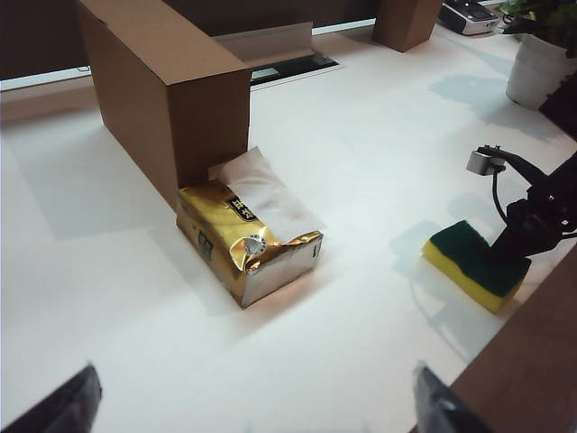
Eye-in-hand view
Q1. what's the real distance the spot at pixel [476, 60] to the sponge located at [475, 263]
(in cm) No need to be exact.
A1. 77 centimeters

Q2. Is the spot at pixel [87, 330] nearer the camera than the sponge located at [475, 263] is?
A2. Yes.

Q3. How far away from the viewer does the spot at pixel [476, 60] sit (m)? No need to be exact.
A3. Approximately 1.04 meters.

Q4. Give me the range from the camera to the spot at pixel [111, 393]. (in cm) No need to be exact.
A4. It's roughly 33 centimeters from the lens.

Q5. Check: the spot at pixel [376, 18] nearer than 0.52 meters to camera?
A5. No.

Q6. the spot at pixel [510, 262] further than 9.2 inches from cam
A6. Yes.

